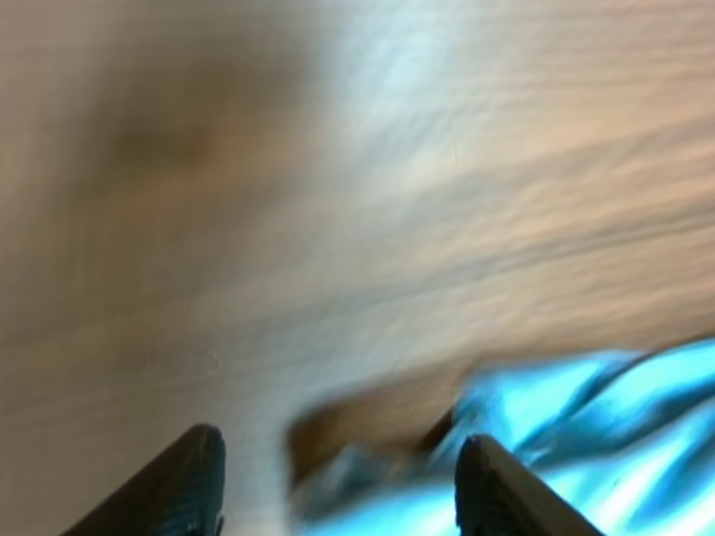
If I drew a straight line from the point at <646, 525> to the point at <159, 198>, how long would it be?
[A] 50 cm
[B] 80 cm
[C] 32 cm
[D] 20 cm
[D] 20 cm
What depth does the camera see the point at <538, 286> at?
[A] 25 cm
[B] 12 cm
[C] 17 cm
[C] 17 cm
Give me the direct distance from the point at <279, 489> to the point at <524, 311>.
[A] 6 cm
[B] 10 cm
[B] 10 cm
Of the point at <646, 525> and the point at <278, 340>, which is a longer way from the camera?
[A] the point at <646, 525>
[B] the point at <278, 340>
[A] the point at <646, 525>
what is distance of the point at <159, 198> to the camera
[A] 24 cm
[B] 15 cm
[B] 15 cm
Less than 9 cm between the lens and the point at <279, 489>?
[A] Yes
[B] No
[B] No
